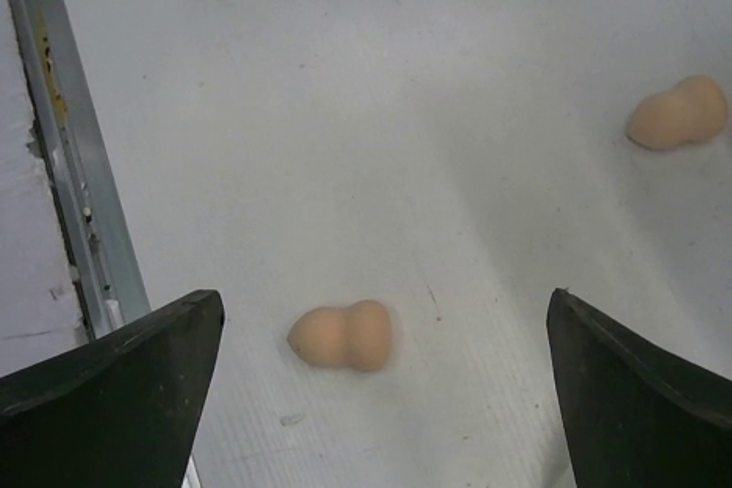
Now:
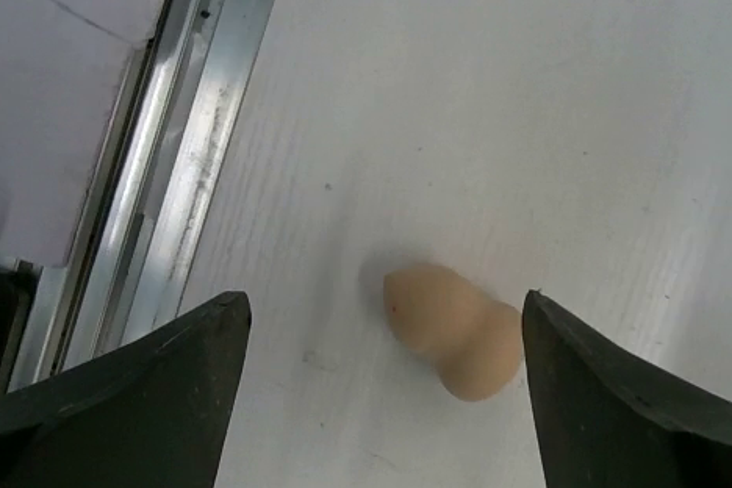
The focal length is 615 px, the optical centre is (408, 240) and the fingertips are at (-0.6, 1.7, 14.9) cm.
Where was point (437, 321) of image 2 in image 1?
[324, 338]
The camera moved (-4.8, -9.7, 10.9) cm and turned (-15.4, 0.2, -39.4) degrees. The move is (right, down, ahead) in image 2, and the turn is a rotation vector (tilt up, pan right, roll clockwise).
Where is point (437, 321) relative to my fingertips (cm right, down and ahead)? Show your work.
Same point in image 1: (324, 338)
Lens distortion: small
With the camera's turn undone = (324, 338) rotated by (15.4, -0.2, 39.4) degrees = (333, 107)
Disparity in y = 107 - 321 = -214 px
Pixels from centre = 107 - 240 = -133 px
Depth = (focal length * move down - pixels from centre * move ahead) / disparity = (615 * (-9.7) - (-133) * 10.9) / (-214) = (-5965.5 - (-1449.7)) / (-214) = -4515.8 / (-214) = 21.1 cm
Right of the camera = (x - centre x) * depth / focal length = (437 - 408) * 21.1 / 615 = 1.0 cm
Down from the camera = (y - centre y) * depth / focal length = (321 - 240) * 21.1 / 615 = 2.8 cm
Offset = (right, down, depth) - fingertips = (1.0, 2.8, 21.1) - (-0.6, 1.7, 14.9) = (1.6, 1.1, 6.2) cm
Between the fingers? no
